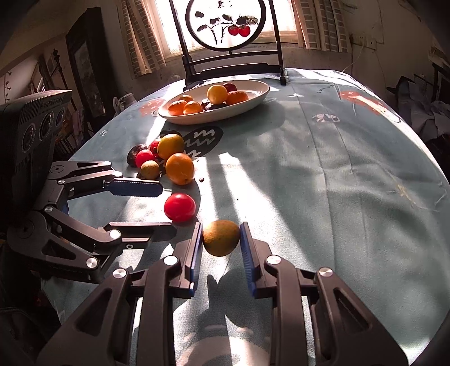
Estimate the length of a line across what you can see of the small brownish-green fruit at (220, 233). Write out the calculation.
Physical size ≈ 2.5 cm
Edges: (220, 219), (222, 256)
Apparent size = √((222 - 220)² + (256 - 219)²) = 37 px
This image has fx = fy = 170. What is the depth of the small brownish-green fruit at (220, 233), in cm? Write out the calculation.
Distance = focal length × physical size / apparent size = 170 × 2.5 / 37 = 11.5 cm
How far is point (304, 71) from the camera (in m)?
0.538
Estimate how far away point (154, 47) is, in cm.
93.7
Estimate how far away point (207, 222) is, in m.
0.160
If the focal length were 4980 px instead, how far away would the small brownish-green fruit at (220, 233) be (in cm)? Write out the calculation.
Distance = focal length × physical size / apparent size = 4980 × 2.5 / 37 = 336.5 cm
